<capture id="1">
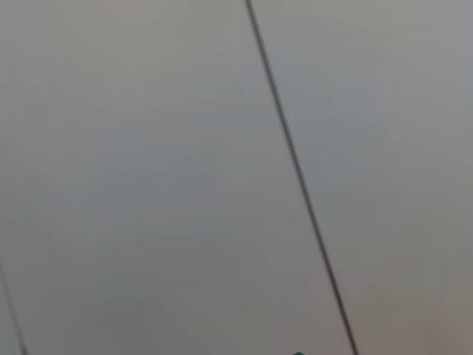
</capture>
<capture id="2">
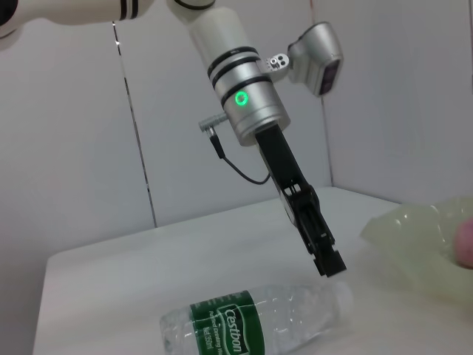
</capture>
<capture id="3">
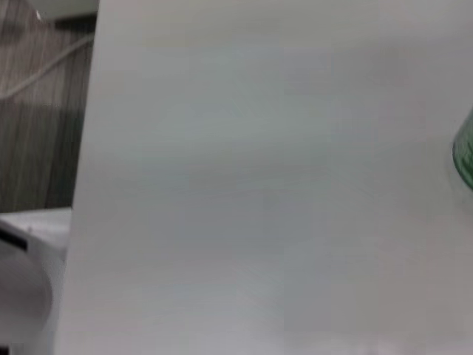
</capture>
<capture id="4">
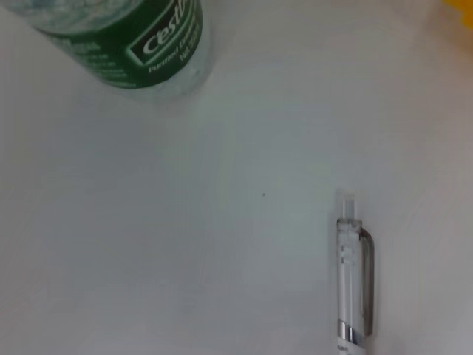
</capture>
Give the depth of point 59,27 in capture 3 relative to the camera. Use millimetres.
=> 1514 mm.
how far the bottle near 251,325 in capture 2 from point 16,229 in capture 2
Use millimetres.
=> 571 mm.
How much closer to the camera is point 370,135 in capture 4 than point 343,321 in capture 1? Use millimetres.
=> 329 mm.
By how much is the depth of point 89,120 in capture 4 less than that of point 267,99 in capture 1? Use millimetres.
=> 304 mm.
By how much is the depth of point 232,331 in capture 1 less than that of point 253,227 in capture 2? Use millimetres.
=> 258 mm.
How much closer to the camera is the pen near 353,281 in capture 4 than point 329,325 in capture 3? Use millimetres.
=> 34 mm.
